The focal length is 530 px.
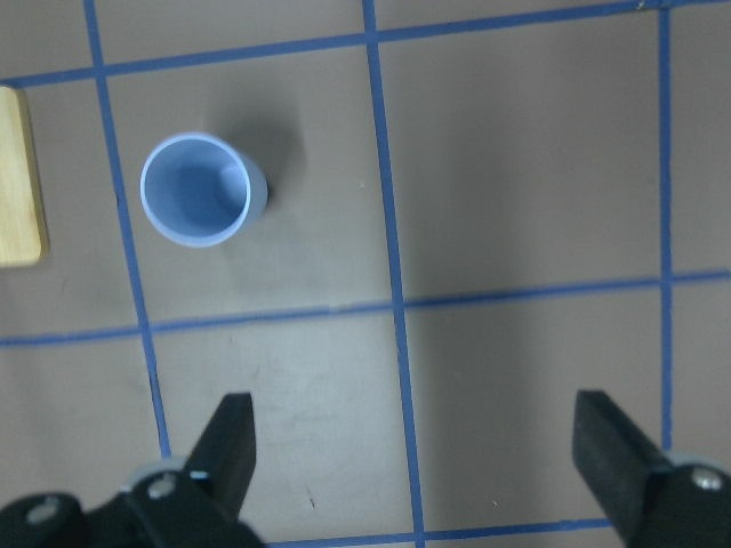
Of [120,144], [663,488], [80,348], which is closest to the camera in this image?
[663,488]

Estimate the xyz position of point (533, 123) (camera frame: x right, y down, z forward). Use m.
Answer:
(0.136, -0.127, 0.456)

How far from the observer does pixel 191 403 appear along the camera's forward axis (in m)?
0.51

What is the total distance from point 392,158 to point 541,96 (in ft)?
0.45

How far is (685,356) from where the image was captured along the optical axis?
48.6 cm

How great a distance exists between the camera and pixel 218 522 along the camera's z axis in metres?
0.08

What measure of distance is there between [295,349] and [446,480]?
193mm

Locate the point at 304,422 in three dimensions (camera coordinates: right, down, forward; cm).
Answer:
(-6.8, 14.5, 51.2)

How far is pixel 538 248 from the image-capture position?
475mm

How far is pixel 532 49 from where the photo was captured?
44.6cm

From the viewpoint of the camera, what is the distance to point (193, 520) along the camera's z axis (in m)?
0.09

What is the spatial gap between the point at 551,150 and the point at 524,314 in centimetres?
14.7

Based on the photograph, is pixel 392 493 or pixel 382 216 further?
pixel 392 493

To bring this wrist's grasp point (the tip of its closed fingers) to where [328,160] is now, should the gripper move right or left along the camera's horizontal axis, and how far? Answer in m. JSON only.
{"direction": "left", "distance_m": 0.052}

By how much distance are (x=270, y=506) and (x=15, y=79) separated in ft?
1.51

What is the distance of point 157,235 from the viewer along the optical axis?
488mm

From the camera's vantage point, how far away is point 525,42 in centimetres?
44.5

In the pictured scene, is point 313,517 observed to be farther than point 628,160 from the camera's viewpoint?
Yes

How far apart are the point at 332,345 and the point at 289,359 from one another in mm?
43

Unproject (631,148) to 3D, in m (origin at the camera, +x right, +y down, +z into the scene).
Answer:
(0.219, -0.106, 0.457)

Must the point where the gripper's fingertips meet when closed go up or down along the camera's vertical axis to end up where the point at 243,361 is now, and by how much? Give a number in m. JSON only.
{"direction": "down", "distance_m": 0.046}

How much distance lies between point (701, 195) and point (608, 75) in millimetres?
132

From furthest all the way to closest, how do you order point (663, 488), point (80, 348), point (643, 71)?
point (80, 348) > point (643, 71) > point (663, 488)

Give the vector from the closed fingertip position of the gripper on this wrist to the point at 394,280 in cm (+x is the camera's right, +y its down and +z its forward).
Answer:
(0.6, -3.1, 32.6)

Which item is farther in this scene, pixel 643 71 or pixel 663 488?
pixel 643 71

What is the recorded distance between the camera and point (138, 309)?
1.639 ft

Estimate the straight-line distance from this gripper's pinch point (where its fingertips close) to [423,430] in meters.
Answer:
0.37
